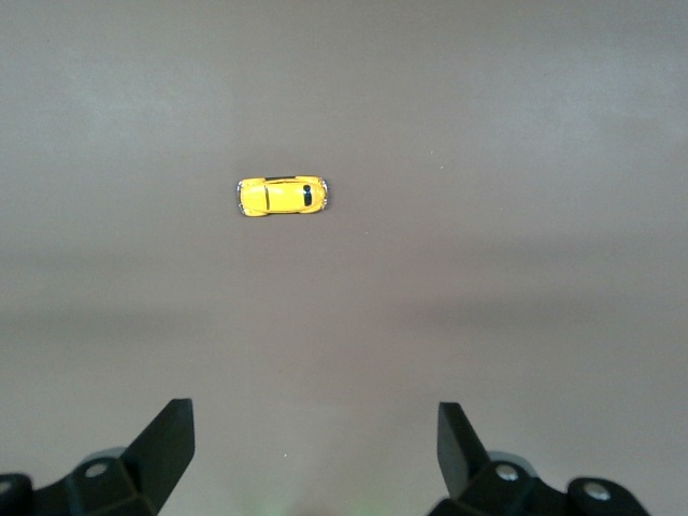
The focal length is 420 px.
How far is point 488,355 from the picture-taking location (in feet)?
1.951

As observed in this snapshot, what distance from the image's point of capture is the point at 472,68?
507 millimetres

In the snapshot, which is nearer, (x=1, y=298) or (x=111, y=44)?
(x=111, y=44)

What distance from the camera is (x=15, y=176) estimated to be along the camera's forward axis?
1.733 feet

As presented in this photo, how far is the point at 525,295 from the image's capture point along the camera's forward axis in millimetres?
575

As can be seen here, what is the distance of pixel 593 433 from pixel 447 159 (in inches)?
18.64

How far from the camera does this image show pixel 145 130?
0.518 metres

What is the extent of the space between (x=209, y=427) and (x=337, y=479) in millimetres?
212

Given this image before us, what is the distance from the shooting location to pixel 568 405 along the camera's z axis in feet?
2.019

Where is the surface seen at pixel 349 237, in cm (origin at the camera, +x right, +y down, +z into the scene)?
(0.4, -3.0, 55.4)

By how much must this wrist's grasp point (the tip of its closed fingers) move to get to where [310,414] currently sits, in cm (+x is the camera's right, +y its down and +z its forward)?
(-4.3, 16.9, 45.0)

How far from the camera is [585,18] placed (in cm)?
49.6

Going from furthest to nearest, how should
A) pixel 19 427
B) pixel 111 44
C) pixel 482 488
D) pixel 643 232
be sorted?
pixel 19 427, pixel 643 232, pixel 111 44, pixel 482 488

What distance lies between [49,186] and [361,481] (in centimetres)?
60.8

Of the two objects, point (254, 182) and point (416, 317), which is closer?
point (254, 182)

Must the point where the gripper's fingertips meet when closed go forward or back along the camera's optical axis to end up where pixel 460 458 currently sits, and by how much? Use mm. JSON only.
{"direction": "back", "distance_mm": 46}

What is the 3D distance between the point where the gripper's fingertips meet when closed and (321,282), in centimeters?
40.5

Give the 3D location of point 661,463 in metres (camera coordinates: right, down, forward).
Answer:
(0.488, 0.316, 0.639)

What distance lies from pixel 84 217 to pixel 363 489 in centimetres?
56.6

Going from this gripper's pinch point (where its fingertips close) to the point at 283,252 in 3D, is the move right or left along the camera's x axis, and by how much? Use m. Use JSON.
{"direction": "left", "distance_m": 0.074}

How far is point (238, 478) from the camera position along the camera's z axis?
638 mm

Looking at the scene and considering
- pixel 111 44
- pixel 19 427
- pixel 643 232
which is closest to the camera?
pixel 111 44

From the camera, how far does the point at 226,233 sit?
55.1 centimetres

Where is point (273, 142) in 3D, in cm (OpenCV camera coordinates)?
(-9.2, -14.8, 52.5)

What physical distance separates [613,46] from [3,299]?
85.9cm

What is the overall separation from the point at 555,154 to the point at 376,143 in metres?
0.231
